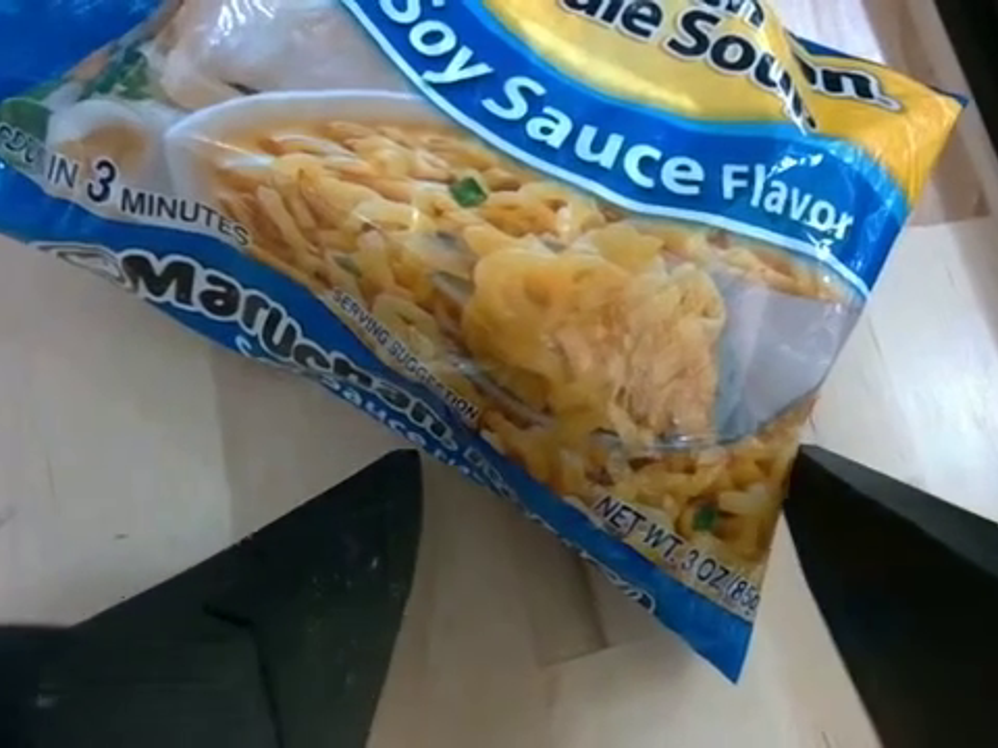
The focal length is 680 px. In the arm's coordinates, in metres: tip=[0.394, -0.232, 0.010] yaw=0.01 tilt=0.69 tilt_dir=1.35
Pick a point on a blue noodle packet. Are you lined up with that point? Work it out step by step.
Blue noodle packet: at (514, 312)
Going straight down, the gripper lands at: (617, 485)
Gap right in the image ≈ -0.021 m
Gap up in the image ≈ 0.017 m
Image right, in the arm's axes = (cos(yaw), sin(yaw)) = (cos(0.01), sin(0.01)) = (1.000, 0.010)
Image up, in the arm's axes = (-sin(yaw), cos(yaw)) = (-0.010, 1.000)
Move = gap right × image right + gap up × image up = -0.021 × (1.000, 0.010) + 0.017 × (-0.010, 1.000) = (-0.021, 0.017) m
Goal = tip + move = (0.394, -0.232) + (-0.021, 0.017) = (0.373, -0.215) m
Distance to move = √((-0.021)² + 0.017²) = 0.027 m
Lined up (within 0.02 m)? 0.027 ≥ 0.02, so no
